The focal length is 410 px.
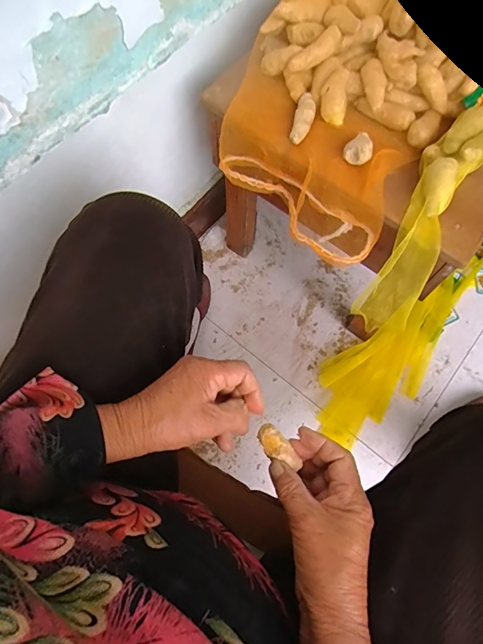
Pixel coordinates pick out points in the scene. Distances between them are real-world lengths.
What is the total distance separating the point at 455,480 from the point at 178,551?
0.23 metres

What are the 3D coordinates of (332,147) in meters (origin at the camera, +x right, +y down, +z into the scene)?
(0.115, -0.220, 0.519)

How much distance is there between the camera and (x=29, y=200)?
0.52 metres

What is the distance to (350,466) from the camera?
326mm

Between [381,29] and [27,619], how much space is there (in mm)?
655

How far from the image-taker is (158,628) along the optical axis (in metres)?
0.19

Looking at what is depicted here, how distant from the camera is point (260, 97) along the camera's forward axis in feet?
1.77

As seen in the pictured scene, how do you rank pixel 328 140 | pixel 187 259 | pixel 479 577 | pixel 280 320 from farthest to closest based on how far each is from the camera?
pixel 280 320
pixel 328 140
pixel 187 259
pixel 479 577

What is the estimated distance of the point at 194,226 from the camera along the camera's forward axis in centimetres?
90.9

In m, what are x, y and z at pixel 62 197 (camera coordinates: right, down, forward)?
(-0.242, -0.168, 0.556)

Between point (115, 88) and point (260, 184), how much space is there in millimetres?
217

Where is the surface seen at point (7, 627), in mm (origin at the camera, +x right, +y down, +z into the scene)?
(-85, 111, 150)

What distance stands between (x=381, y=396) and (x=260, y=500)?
41.5 cm

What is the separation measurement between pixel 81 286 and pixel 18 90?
0.24m

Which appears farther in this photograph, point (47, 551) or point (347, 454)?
point (347, 454)

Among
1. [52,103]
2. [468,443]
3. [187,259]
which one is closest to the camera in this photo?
[468,443]

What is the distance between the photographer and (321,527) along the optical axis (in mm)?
299

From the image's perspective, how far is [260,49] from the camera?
559 millimetres

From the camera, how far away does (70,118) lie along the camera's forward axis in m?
0.49

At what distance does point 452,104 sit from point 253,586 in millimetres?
567

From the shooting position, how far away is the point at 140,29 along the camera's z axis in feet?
1.61

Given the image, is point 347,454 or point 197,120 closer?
point 347,454

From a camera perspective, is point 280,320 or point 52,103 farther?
point 280,320
